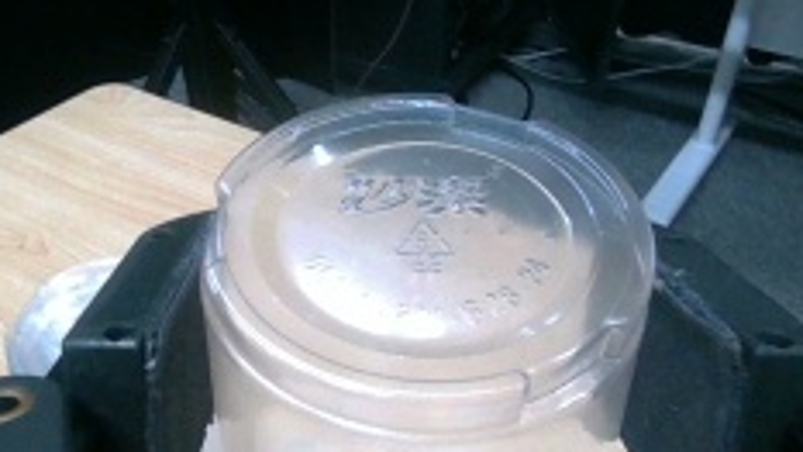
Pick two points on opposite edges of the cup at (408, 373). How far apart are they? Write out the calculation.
True size ≈ 4.4 cm
Endpoints: (217, 370), (630, 377)
Size in the image = √((630 - 217)² + (377 - 370)²) = 413 px
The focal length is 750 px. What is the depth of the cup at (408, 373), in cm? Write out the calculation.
Distance from the camera = focal length · true size / size in the image = 750 · 4.4 / 413 = 8.0 cm
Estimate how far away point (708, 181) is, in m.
1.539
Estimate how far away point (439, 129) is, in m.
0.097
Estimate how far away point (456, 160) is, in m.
0.093
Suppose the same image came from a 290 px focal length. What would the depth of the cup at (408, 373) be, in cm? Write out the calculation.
Distance from the camera = focal length · true size / size in the image = 290 · 4.4 / 413 = 3.1 cm
